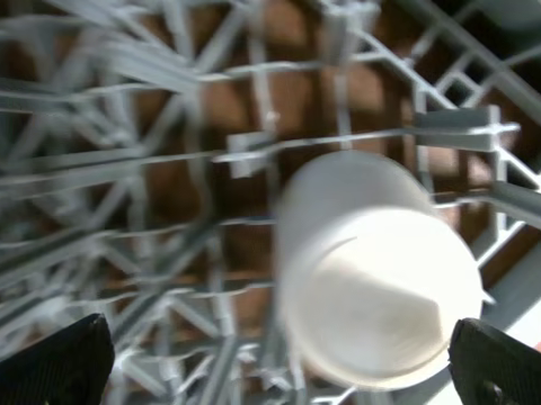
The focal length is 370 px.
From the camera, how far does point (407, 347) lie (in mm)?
111

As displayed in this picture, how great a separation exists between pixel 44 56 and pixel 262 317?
19.1cm

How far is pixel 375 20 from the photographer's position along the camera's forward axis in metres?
0.182

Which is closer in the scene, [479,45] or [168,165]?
[479,45]

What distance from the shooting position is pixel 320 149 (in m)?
0.196

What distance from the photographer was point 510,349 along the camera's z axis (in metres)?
0.072

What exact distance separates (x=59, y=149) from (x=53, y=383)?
17.3 cm

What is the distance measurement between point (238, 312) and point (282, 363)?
0.045m

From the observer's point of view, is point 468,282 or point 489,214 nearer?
point 468,282

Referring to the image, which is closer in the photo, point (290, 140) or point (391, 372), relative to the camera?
point (391, 372)

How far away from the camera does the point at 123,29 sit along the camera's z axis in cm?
19.3

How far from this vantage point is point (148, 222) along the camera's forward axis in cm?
21.7

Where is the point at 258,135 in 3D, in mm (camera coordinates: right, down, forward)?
(-6, -35, 190)

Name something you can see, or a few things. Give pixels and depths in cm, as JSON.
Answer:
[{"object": "white cup", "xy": [377, 280], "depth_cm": 11.1}]

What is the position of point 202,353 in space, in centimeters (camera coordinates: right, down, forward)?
(-4.1, 9.1, 22.1)

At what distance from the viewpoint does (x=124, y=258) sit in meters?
0.220

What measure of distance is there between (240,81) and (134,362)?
0.566ft

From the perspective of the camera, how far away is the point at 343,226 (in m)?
0.111
